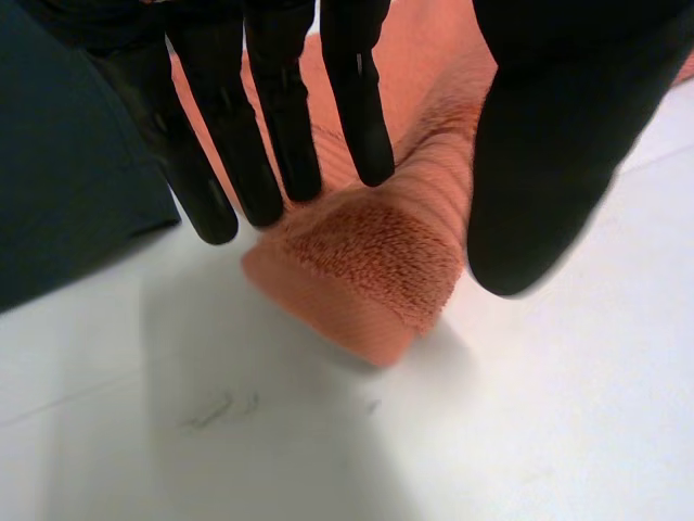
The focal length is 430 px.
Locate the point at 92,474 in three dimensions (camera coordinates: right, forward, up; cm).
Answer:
(-8.0, 13.2, -6.6)

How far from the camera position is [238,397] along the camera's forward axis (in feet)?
0.473

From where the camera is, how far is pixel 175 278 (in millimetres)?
188

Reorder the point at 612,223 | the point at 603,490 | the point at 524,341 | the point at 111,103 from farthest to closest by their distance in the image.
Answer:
the point at 111,103
the point at 612,223
the point at 524,341
the point at 603,490

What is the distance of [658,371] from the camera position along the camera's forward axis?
0.446 feet

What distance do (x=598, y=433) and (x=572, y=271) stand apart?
0.063m

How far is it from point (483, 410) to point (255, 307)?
0.092m

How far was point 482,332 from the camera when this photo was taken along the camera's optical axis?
0.485 feet

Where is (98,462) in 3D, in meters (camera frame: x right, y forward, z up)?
(-0.080, 0.135, -0.063)

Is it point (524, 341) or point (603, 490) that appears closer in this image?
point (603, 490)

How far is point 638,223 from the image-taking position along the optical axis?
17.5 cm

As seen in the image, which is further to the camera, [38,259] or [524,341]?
[38,259]

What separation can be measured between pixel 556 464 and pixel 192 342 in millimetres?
129

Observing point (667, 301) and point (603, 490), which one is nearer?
point (603, 490)

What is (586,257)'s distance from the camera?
0.169m

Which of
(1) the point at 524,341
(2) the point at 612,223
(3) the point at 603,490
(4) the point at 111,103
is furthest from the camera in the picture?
(4) the point at 111,103

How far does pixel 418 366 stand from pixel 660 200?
0.134 meters

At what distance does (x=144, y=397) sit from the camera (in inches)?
5.84

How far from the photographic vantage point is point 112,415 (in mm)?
145

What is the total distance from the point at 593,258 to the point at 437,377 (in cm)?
8.4

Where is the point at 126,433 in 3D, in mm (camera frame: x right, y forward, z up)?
(-74, 140, -56)

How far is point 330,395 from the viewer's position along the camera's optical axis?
0.140 m

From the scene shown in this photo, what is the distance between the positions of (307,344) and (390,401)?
3.7 cm
